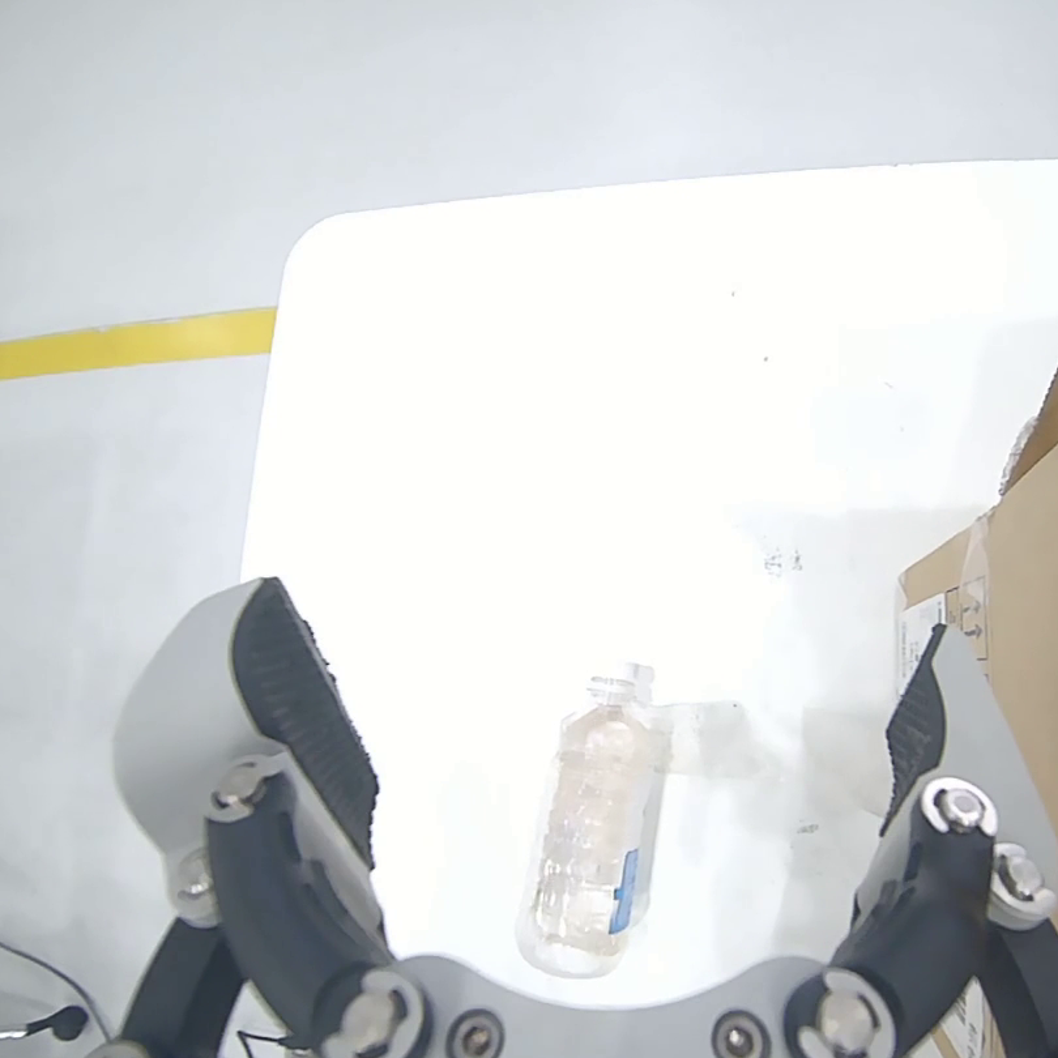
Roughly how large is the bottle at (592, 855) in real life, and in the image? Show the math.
Physical size ≈ 21.0 cm
Edges: (565, 976), (635, 664)
Size in the image = √((635 - 565)² + (976 - 664)²) = 320 px
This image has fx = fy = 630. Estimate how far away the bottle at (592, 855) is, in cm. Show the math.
Distance from the camera = focal length × physical size / size in the image = 630 × 21.0 / 320 = 41.3 cm
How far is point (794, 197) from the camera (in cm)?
42.7
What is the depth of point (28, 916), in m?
1.18
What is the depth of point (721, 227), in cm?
43.5
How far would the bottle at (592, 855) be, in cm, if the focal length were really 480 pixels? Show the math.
Distance from the camera = focal length × physical size / size in the image = 480 × 21.0 / 320 = 31.5 cm
